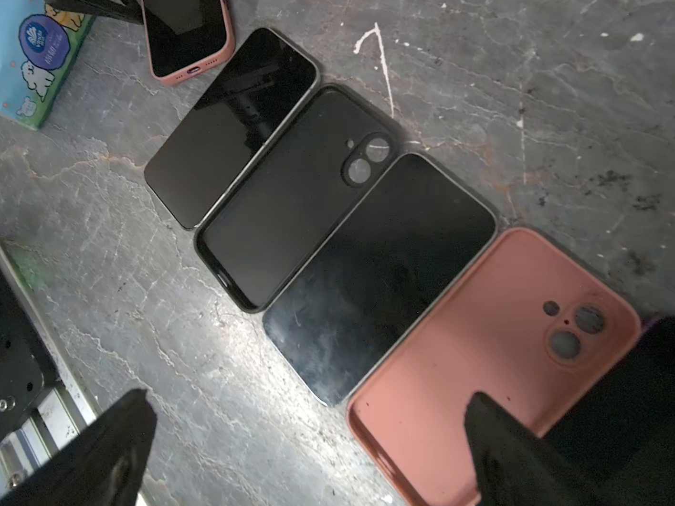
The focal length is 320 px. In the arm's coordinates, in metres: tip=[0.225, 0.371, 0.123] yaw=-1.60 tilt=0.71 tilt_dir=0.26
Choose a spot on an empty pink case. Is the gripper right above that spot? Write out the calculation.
Empty pink case: pixel (465, 358)
Going straight down, the gripper lands at: (354, 349)
Error right in the image: about 0.062 m
Error up in the image: about -0.002 m
Image right, in the arm's axes = (cos(yaw), sin(yaw)) = (cos(-1.60), sin(-1.60)) = (-0.029, -1.000)
Image up, in the arm's axes = (-sin(yaw), cos(yaw)) = (1.000, -0.029)
Move = error right * image right + error up * image up = 0.062 * (-0.029, -1.000) + (-0.002) * (1.000, -0.029) = (-0.004, -0.062) m
Target = tip + move = (0.225, 0.371) + (-0.004, -0.062) = (0.221, 0.309) m
Length of the move = sqrt((-0.004)^2 + (-0.062)^2) = 0.062 m
Lined up (within 0.02 m)? 0.062 >= 0.02, so no
